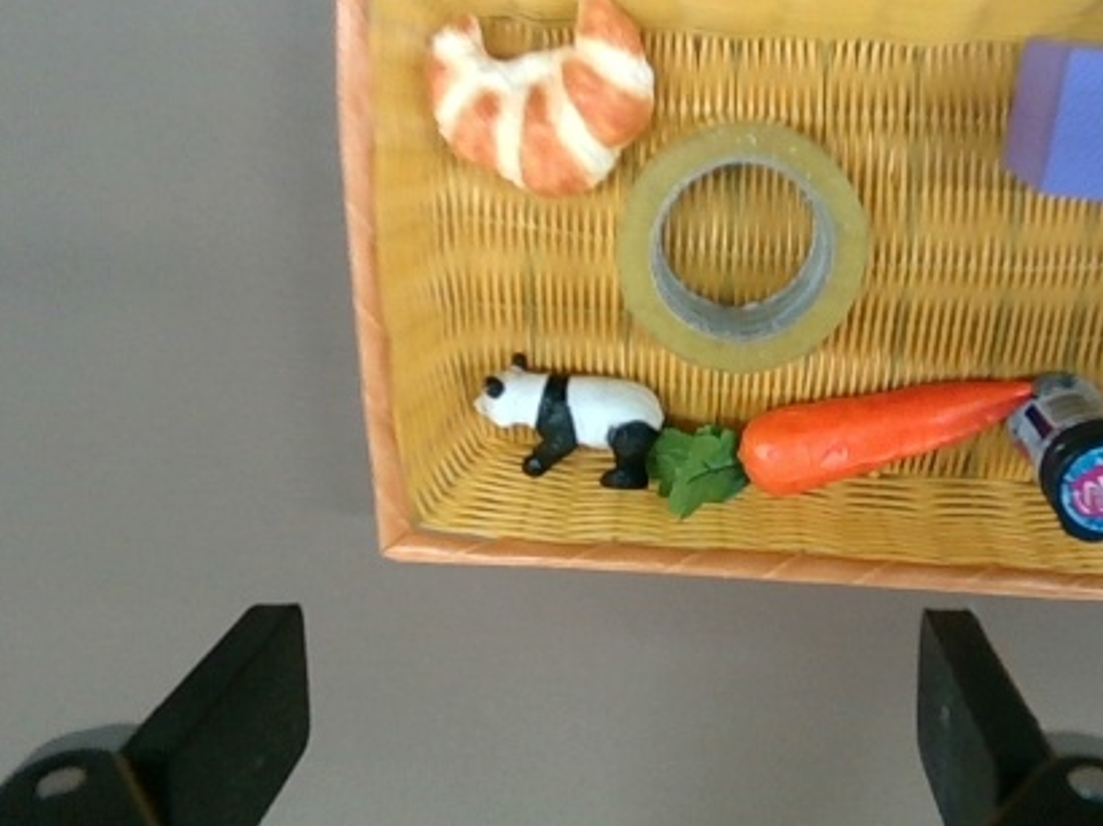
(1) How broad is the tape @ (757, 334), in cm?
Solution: 11.0 cm
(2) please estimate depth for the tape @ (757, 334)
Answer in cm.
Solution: 46.7 cm
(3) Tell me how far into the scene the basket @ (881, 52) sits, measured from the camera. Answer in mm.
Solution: 483 mm
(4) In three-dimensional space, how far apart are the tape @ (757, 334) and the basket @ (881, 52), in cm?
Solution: 14.3 cm
